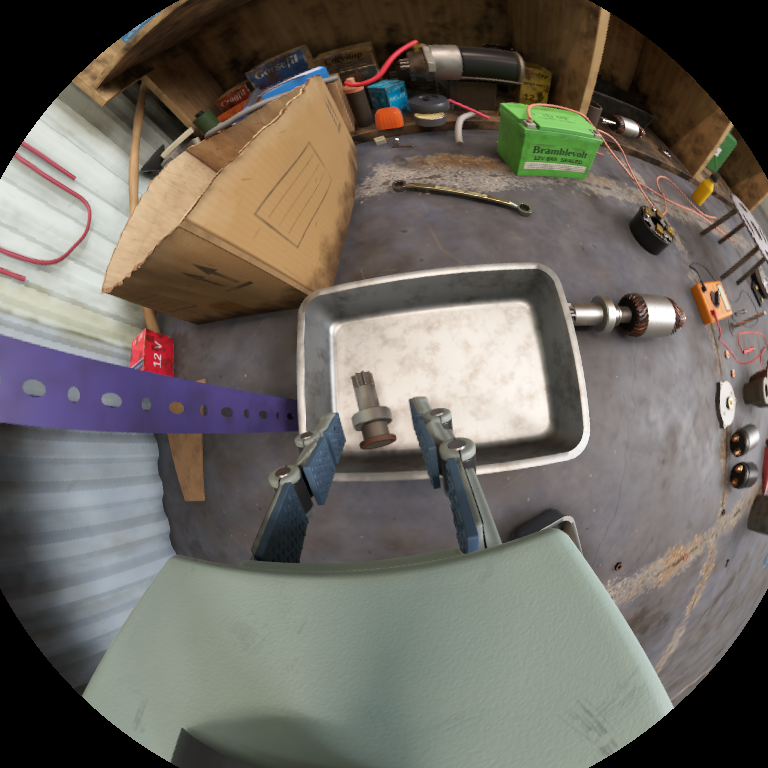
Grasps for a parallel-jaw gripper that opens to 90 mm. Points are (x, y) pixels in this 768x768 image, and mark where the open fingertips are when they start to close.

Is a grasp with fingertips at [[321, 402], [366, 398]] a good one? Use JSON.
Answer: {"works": false, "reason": "finger_hits_object"}

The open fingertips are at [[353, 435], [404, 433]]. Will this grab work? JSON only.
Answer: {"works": true}

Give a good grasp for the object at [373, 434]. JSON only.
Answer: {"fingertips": [[350, 434], [406, 418]]}

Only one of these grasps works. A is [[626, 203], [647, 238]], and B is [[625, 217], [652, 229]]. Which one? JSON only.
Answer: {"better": "B", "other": "finger_hits_object"}

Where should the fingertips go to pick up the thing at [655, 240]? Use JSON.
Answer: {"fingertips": [[630, 212], [662, 256]]}

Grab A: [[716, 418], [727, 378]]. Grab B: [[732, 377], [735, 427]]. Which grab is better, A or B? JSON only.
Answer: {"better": "A", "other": "misses"}

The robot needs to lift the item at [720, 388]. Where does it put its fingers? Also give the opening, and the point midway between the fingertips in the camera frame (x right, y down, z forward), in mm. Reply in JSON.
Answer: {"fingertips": [[722, 376], [725, 430]], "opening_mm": 90, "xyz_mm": [560, 32, 154]}

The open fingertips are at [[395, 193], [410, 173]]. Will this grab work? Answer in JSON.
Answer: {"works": false, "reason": "off_balance"}

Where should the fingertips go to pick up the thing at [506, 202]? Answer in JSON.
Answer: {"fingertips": [[454, 206], [466, 185]]}

